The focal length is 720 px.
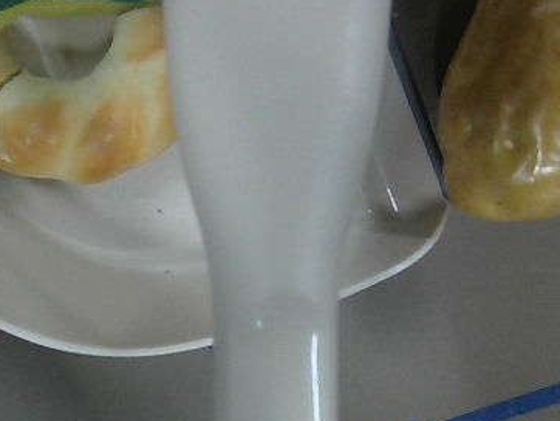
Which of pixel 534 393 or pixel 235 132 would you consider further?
pixel 534 393

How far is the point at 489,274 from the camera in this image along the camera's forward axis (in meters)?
0.296

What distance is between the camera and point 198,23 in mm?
126

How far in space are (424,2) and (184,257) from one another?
12.7 cm

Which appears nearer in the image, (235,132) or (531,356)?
(235,132)

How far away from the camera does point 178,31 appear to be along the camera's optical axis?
5.03 inches

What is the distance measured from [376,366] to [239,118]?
205 millimetres

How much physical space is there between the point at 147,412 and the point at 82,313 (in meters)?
0.078

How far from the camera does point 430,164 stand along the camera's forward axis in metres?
0.276

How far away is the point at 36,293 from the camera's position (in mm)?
247

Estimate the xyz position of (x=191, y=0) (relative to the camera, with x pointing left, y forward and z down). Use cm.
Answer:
(1.5, 12.6, -3.6)

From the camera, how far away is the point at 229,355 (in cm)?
13.1

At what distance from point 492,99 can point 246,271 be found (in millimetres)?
132

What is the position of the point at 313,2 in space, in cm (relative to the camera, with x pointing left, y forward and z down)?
(-0.5, 12.4, -3.5)

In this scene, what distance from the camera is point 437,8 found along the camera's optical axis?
263 millimetres

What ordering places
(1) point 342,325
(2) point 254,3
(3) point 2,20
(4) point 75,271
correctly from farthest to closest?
(1) point 342,325
(4) point 75,271
(3) point 2,20
(2) point 254,3

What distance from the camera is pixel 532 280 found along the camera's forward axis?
0.977 ft

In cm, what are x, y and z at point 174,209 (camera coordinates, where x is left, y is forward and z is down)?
(4.1, 27.3, 0.0)

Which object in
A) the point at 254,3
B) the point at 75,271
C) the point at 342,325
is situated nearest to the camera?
the point at 254,3

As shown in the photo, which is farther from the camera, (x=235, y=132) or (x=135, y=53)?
(x=135, y=53)

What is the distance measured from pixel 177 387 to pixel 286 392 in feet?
0.619

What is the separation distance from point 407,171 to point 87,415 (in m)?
0.173

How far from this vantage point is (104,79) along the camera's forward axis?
0.224 meters
